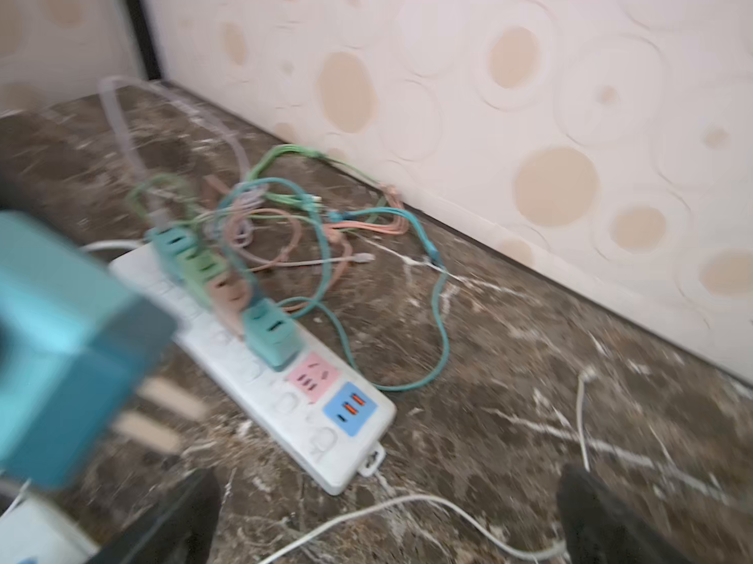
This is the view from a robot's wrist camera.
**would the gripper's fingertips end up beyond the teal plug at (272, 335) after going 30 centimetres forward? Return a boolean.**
True

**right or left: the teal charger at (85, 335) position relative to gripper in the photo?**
Left.

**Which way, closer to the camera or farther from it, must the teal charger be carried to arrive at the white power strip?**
Farther.

